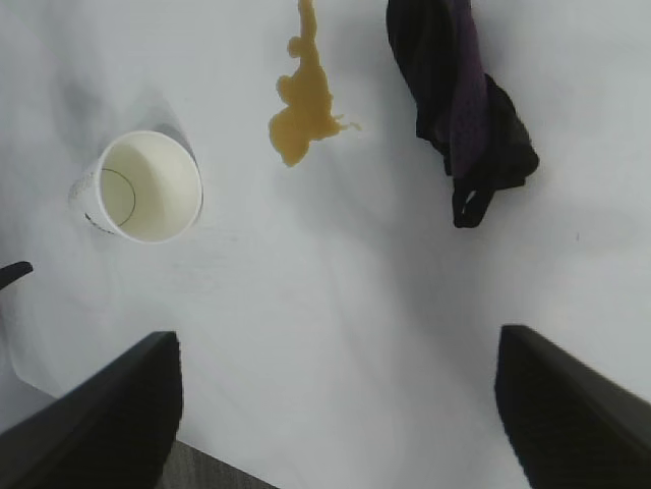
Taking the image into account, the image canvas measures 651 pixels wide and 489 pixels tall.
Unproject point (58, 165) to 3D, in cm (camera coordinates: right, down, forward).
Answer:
(-28.1, -7.0, 54.7)

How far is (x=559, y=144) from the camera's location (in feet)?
0.84

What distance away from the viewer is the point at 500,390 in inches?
4.73

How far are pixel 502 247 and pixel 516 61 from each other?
0.10m

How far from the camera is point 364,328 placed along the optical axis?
34.3 centimetres

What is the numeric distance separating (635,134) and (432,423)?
0.20 m

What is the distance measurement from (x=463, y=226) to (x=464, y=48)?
3.38 inches

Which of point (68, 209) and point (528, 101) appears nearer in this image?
point (528, 101)

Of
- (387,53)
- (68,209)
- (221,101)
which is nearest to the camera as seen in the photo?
(387,53)

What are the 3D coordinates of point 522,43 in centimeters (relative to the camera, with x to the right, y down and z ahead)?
(9.6, -9.4, 26.1)

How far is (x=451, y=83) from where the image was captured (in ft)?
0.83

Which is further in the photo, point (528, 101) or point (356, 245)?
point (356, 245)

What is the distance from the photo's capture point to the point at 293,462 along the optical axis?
0.40 meters

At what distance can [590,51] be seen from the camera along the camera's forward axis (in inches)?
9.62

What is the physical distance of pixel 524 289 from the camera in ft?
0.91

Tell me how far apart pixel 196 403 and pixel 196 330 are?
0.225 ft

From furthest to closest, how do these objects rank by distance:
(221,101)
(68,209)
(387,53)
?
(68,209) → (221,101) → (387,53)

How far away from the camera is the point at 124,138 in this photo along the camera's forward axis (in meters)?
0.37

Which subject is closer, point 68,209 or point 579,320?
point 579,320

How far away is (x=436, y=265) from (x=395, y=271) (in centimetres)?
2.9

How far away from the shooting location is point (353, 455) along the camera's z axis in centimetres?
36.3

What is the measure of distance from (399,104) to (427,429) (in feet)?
0.65

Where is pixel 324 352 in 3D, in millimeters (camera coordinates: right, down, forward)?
(-3, 84, 366)
